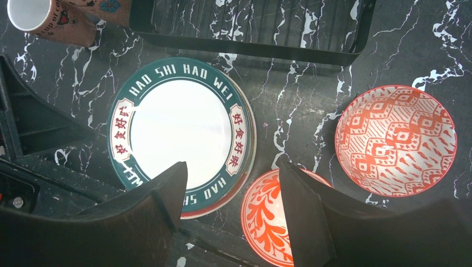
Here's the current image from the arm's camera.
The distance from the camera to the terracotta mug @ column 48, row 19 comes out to 12 inches.
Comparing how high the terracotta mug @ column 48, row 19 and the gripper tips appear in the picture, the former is higher.
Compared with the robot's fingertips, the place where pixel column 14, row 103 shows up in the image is higher.
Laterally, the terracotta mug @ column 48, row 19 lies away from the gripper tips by 9 inches left.
